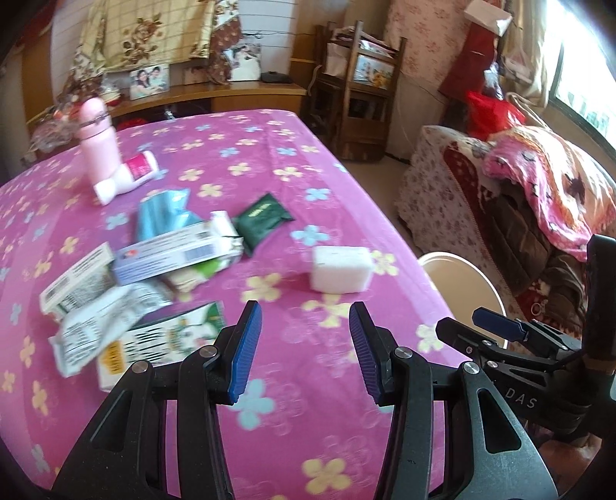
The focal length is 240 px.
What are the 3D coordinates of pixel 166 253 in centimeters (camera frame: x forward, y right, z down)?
(18.3, -12.2, 0.1)

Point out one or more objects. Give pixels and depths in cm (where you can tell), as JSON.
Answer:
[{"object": "dark green packet", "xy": [264, 221], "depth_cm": 26.3}, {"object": "pink flowered table", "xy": [293, 185], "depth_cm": 36.2}, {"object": "pink bottle", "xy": [96, 146]}, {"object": "white tube", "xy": [129, 177], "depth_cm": 28.1}, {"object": "white foam block", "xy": [341, 269], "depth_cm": 21.7}]

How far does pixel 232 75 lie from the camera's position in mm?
1161

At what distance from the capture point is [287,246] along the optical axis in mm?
275

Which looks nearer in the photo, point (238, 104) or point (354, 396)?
point (354, 396)

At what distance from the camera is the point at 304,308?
22.4cm

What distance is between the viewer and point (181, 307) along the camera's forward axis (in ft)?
0.663

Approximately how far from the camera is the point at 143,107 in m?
0.900

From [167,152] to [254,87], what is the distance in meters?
1.029

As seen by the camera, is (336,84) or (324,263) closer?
(324,263)

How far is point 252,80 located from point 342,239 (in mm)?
1517

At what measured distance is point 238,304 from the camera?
21.6cm

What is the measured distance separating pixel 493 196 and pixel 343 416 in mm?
731

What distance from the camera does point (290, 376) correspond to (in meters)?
0.178

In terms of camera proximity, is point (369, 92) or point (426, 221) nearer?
point (426, 221)

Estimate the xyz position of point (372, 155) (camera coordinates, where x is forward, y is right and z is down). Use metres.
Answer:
(1.426, 0.443, -0.631)

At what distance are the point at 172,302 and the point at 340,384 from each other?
17.4cm

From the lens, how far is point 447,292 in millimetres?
486
